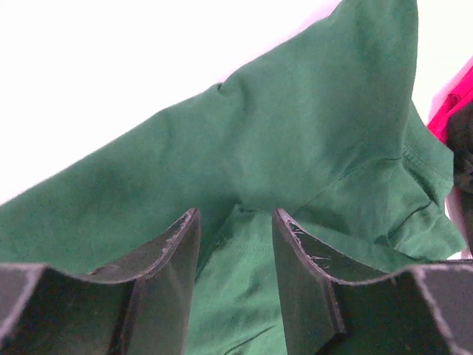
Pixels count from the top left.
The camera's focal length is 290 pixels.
After a horizontal flip (left swapped with right), which half of the image would the part of the green cloth near (314,133) be in, right or left?
1) right
2) left
2)
Is it false that the green cloth near (314,133) sits left of the photo's centre?
1) yes
2) no
1)
